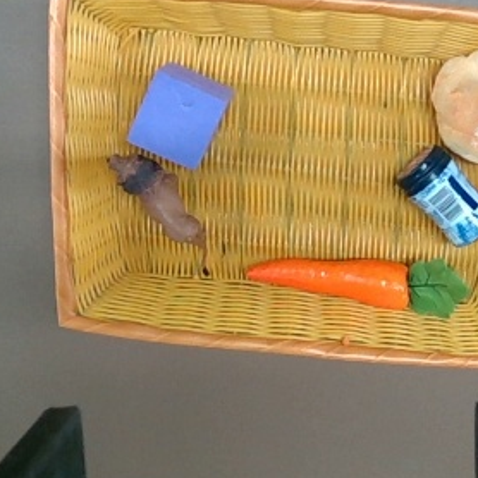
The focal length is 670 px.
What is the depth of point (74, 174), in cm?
52.4
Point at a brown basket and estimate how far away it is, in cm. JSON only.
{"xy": [330, 74], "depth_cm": 56.3}
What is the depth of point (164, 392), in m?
0.615
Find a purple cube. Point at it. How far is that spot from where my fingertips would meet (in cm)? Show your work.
Where the fingertips would meet: at (282, 413), depth ≈ 16.4 cm
Purple cube: at (181, 109), depth ≈ 51.2 cm
Forward = object depth − fingertip depth = 51.2 − 16.4 = 34.8 cm
Right of the fingertips ≈ -10.0 cm
Down from the fingertips ≈ -10.7 cm
Straight-line distance = √(forward² + right² + down²) = √(34.8² + (-10.0)² + (-10.7)²) = 37.8 cm
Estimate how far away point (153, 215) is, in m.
0.536
